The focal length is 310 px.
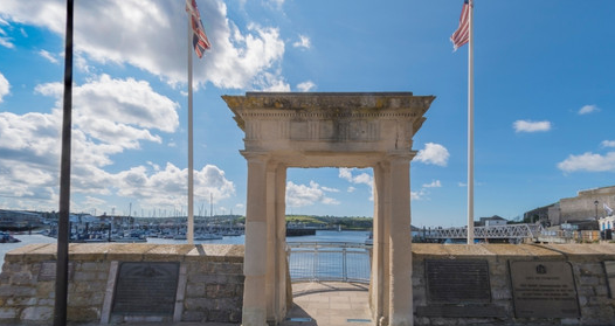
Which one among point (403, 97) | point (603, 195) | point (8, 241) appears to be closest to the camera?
point (403, 97)

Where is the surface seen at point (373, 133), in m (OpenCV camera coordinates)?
(1.23, -0.54, 5.62)

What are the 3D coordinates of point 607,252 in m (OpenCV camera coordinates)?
(6.39, 1.91, 6.09)

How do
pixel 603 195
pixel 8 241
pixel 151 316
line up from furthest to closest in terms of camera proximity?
pixel 8 241
pixel 603 195
pixel 151 316

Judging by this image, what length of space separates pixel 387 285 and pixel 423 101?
366cm

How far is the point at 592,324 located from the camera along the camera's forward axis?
5.72 m

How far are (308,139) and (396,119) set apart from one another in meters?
1.66

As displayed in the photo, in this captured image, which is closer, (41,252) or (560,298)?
(560,298)

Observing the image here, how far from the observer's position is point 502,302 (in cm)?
599

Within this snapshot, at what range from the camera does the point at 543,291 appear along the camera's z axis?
5985 mm

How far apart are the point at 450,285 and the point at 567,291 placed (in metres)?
2.38

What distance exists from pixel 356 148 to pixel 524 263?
4.42 m

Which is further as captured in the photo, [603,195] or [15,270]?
[603,195]

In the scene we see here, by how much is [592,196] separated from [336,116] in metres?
70.2

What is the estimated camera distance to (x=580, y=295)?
5.92 metres

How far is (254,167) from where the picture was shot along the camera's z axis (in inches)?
227

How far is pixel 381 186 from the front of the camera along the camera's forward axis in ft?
21.2

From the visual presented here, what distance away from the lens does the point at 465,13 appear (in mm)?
10220

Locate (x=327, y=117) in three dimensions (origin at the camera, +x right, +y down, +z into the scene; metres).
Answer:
(0.39, -0.84, 5.69)

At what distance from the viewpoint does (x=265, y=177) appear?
6.04m

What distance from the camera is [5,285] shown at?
22.1 ft

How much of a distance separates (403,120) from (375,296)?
3606mm

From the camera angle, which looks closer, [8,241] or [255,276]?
[255,276]
